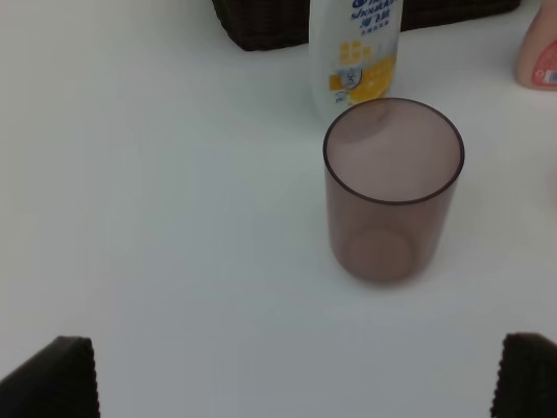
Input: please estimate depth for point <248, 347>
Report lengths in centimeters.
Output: Roughly 37.2 cm
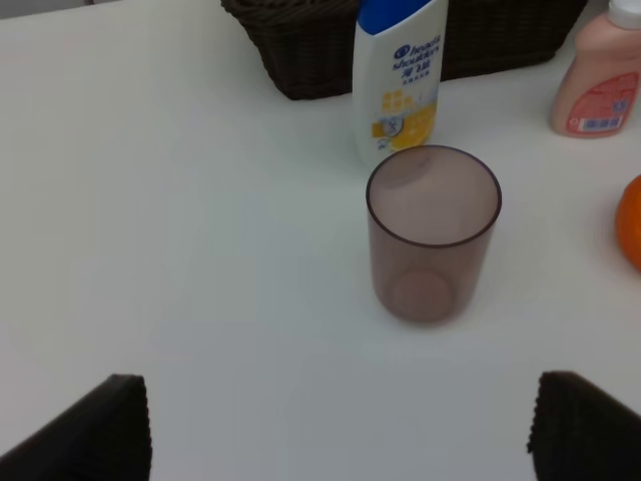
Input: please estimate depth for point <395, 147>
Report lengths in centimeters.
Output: Roughly 42.1 cm
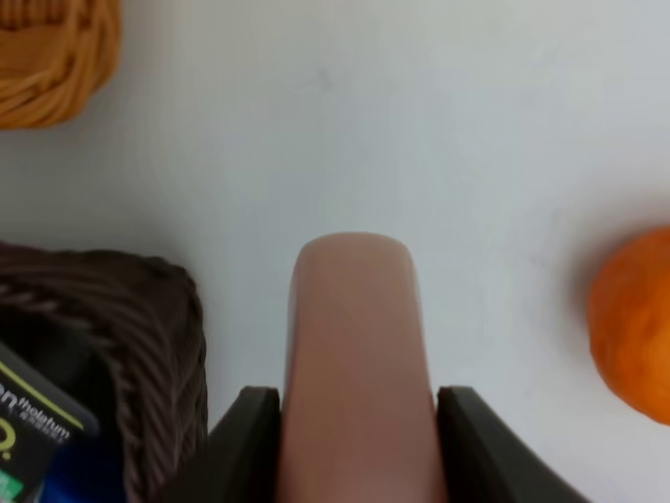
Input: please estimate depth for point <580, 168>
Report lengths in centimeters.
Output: Roughly 22.9 cm
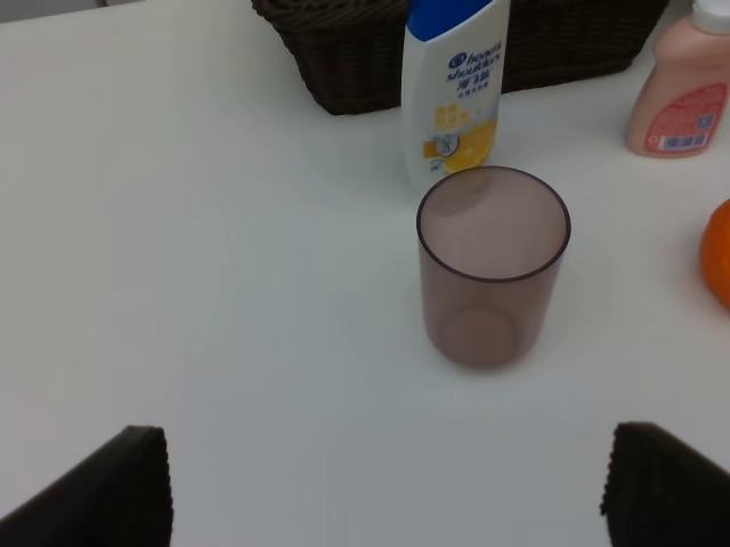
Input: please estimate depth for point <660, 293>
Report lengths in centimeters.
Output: Roughly 41.3 cm
